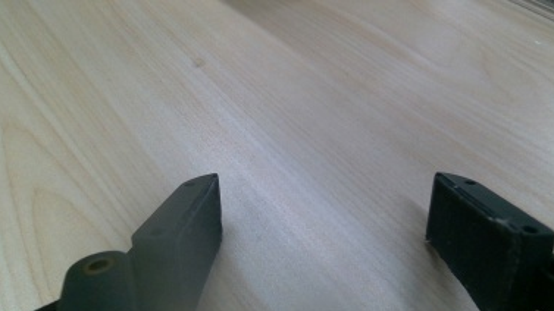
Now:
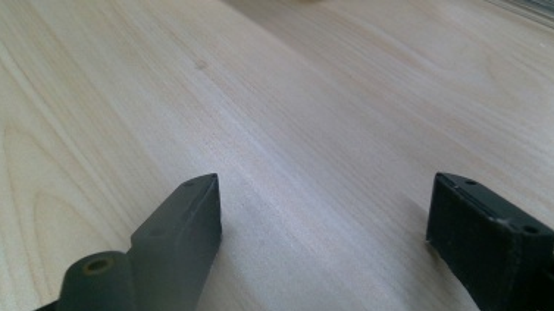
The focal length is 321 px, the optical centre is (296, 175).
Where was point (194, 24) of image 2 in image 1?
[192, 22]
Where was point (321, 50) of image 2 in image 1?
[317, 48]
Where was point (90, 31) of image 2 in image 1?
[88, 30]
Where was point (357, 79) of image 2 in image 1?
[354, 77]
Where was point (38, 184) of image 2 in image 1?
[37, 180]
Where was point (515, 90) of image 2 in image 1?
[510, 86]
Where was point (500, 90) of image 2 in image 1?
[495, 86]
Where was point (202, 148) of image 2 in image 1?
[199, 145]
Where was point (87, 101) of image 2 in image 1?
[85, 99]
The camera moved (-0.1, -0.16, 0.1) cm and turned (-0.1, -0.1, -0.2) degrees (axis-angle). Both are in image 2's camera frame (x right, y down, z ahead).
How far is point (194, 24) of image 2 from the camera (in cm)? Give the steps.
Same point in image 1: (192, 22)
Lens distortion: small
Without the rotation = (192, 22) rotated by (0.1, 0.1, 0.2) degrees = (193, 21)
Shift in y = 21 - 24 = -3 px, too small to triangulate
Depth: about 16.2 cm
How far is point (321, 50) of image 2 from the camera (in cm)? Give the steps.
Same point in image 1: (317, 48)
Lens distortion: small
Without the rotation = (317, 48) rotated by (0.1, 0.1, 0.2) degrees = (318, 47)
Shift in x = 318 - 321 = -3 px, too small to triangulate
Depth: about 15.0 cm
